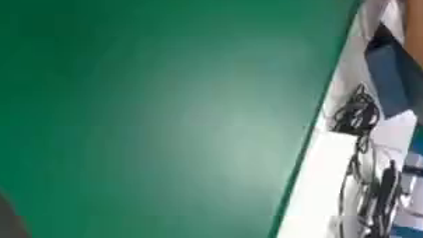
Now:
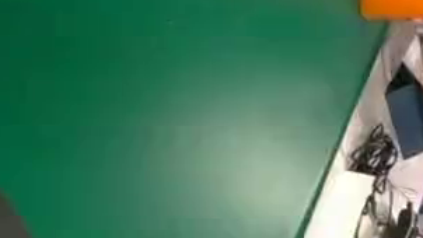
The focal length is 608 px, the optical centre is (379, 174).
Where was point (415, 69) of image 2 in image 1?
[393, 28]
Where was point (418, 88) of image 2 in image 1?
[397, 47]
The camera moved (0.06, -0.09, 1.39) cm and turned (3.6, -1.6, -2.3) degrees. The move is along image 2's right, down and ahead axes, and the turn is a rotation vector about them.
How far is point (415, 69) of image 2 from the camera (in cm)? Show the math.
In image 1: (393, 28)
Lens distortion: small
Corrected for the turn = (393, 28) rotated by (-3.6, 1.6, 2.3) degrees = (415, 69)
Disparity in x = 415 - 415 = 0 px, too small to triangulate
Depth by eye ≈ 121.4 cm
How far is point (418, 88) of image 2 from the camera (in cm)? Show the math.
In image 1: (397, 47)
Lens distortion: small
Corrected for the turn = (397, 47) rotated by (-3.6, 1.6, 2.3) degrees = (418, 87)
Disparity in y = 87 - 88 = -1 px, too small to triangulate
Depth by eye ≈ 108.3 cm
